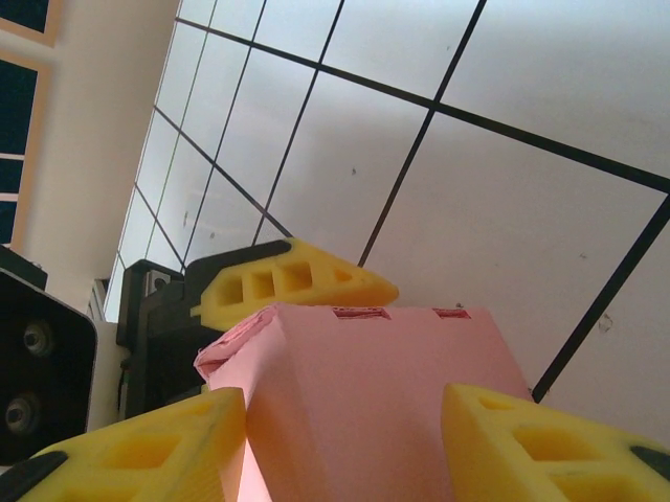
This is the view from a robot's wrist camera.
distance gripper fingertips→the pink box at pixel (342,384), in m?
0.007
